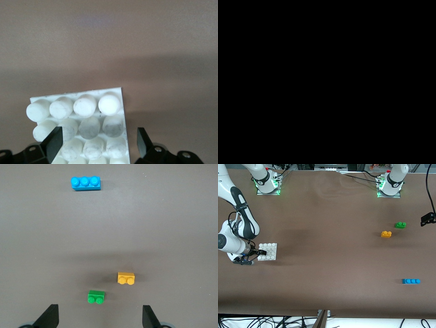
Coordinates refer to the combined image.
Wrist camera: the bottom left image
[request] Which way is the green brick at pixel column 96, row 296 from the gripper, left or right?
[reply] Left
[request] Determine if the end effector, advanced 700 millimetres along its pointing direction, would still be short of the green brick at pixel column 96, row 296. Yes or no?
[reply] No
